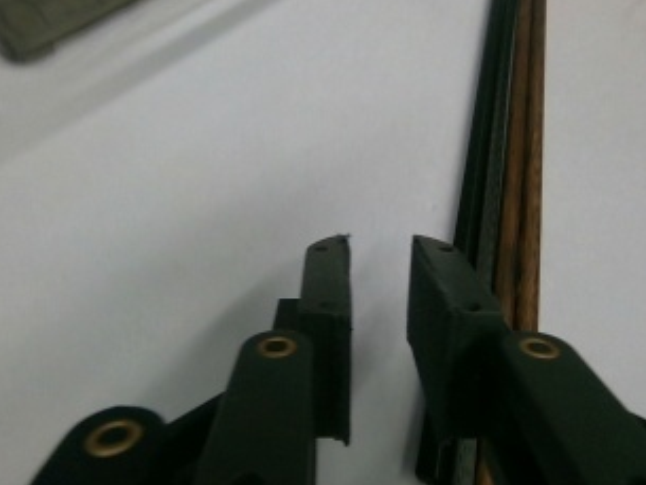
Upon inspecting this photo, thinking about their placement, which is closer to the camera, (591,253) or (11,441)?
(11,441)

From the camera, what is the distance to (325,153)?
0.156m

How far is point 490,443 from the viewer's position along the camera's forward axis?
72 mm

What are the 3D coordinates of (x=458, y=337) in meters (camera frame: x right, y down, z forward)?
(0.022, 0.016, 0.075)

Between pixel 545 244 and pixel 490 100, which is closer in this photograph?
pixel 545 244

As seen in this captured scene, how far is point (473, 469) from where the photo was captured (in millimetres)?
93

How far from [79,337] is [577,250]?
0.151 meters

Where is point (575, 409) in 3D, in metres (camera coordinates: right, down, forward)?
(0.032, 0.021, 0.056)

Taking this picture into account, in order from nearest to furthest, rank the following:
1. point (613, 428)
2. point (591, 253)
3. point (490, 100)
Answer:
point (613, 428) → point (591, 253) → point (490, 100)

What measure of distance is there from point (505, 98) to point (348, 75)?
2.30 inches

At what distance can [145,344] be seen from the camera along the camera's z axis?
0.127 meters

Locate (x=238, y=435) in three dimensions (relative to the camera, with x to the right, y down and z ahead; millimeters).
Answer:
(-10, 23, 54)

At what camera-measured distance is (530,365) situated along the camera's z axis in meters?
0.065

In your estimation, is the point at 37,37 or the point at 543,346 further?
the point at 37,37

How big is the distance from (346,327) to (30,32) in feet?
0.504

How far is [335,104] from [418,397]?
0.102 meters

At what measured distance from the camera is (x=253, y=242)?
0.141 metres

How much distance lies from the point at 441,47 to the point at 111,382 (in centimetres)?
16.3

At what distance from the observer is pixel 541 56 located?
0.582ft

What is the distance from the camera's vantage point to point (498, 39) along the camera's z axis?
0.180 metres

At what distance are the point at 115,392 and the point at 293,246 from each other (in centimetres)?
6.2

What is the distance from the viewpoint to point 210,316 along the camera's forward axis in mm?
131

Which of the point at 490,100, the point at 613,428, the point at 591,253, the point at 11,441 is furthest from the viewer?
the point at 490,100
